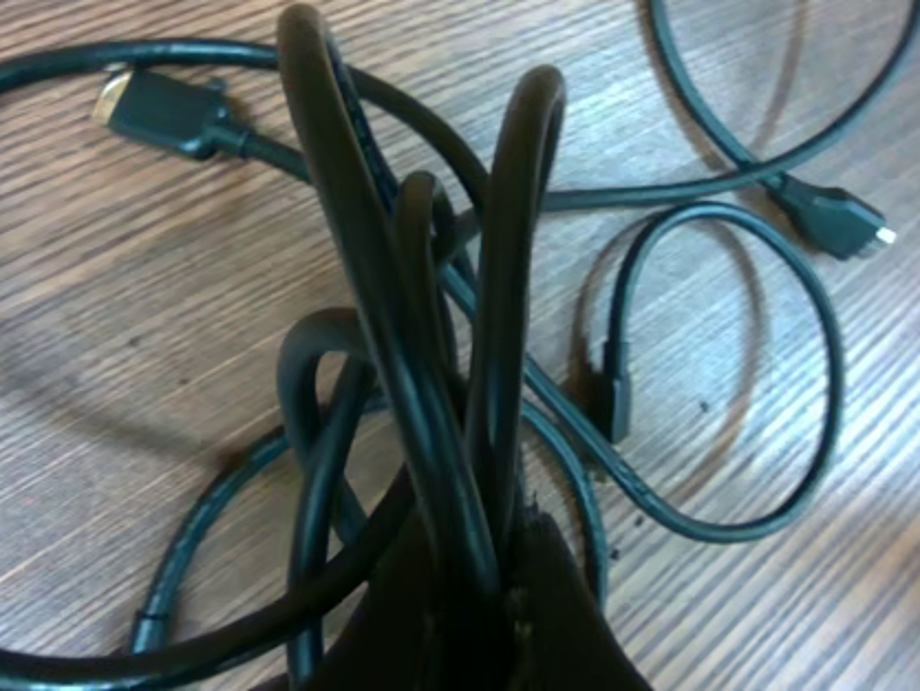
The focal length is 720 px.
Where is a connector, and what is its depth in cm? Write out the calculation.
Location: (839, 224)
Edge pixels: (813, 243), (846, 193)
Apparent size = √((846 − 813)² + (243 − 193)²) = 60 px
Actual size ≈ 2.0 cm
Depth = focal length × actual size / apparent size = 720 × 2.0 / 60 = 24.0 cm
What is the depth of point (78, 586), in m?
0.149
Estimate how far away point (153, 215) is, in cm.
15.6
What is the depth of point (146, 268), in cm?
15.6
